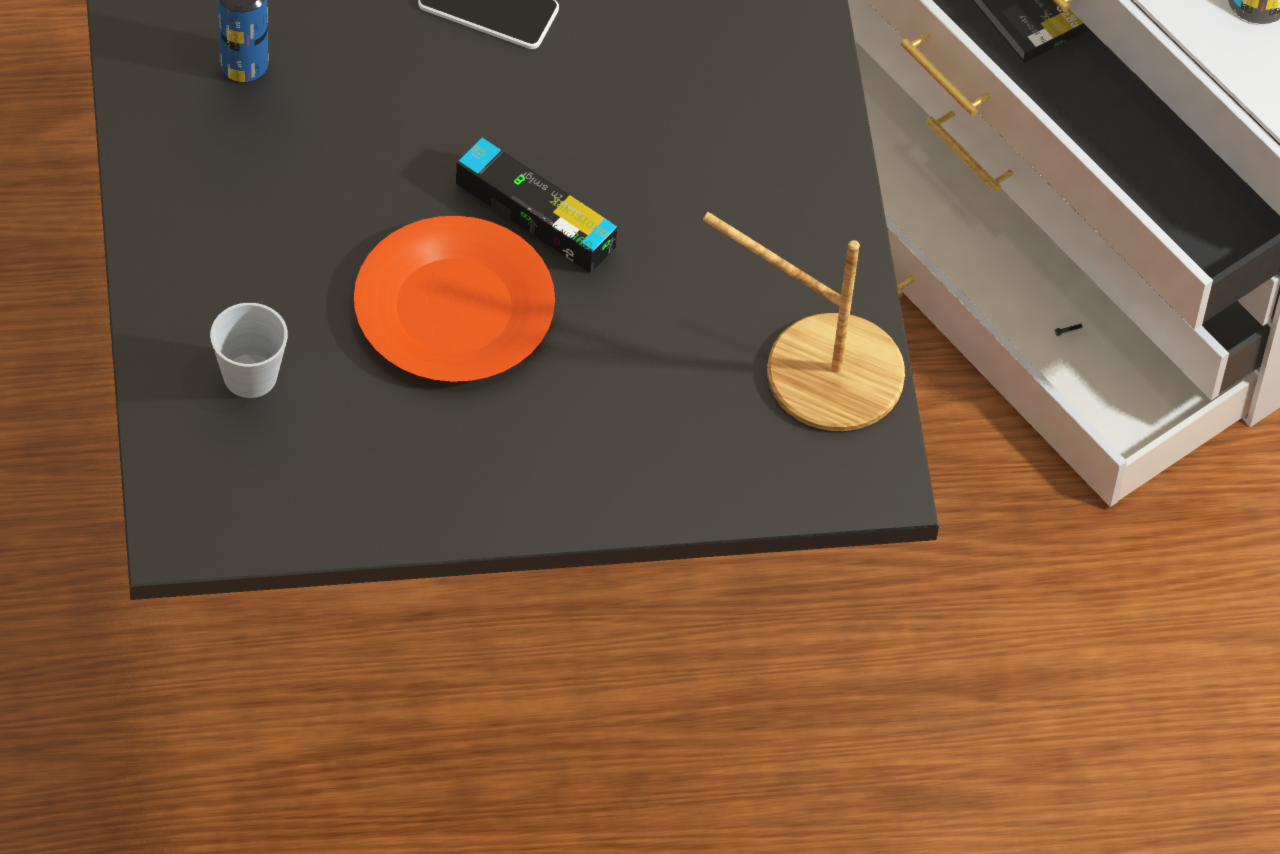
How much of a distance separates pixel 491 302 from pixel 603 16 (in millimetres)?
409

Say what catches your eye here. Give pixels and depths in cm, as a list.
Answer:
- cup (249, 347): 549.7 cm
- plate (454, 298): 555.5 cm

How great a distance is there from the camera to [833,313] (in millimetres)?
5556

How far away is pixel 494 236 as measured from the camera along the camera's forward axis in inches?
220.00

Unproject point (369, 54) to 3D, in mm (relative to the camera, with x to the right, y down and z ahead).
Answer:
(-297, -410, 5733)

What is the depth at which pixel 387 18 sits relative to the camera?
5.761 metres

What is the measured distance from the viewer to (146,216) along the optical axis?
560.0cm

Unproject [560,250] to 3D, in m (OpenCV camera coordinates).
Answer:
(-0.085, -0.189, 5.593)

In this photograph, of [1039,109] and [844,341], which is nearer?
[844,341]

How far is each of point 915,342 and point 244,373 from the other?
1.319 meters

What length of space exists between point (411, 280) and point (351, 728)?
794 mm

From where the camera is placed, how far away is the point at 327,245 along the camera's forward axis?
559.0 cm

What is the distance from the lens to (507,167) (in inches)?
220.77

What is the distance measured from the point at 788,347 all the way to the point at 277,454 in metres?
0.554

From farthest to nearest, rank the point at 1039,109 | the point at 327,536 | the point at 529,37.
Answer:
the point at 1039,109
the point at 529,37
the point at 327,536

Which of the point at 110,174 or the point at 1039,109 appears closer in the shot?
the point at 110,174

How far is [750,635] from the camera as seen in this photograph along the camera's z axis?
246.45 inches

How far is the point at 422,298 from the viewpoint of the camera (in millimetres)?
5553
